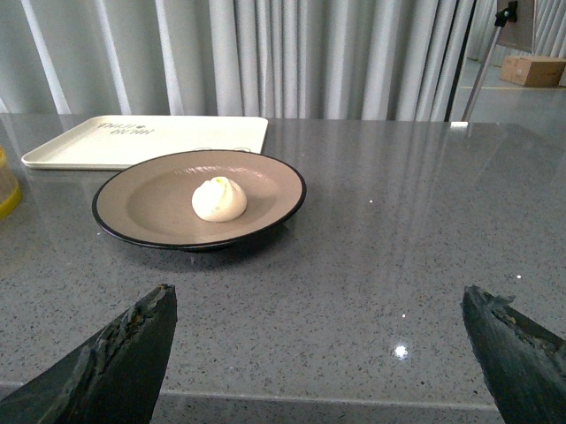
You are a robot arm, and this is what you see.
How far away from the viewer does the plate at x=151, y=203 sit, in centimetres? That's 39.4 centimetres.
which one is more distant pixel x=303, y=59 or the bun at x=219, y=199 Pixel x=303, y=59 is farther.
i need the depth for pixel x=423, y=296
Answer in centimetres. It's 30.9 centimetres away.
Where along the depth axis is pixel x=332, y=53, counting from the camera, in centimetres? Approximately 74.0 centimetres.
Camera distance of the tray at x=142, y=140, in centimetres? It's roughly 65.2 centimetres from the lens.
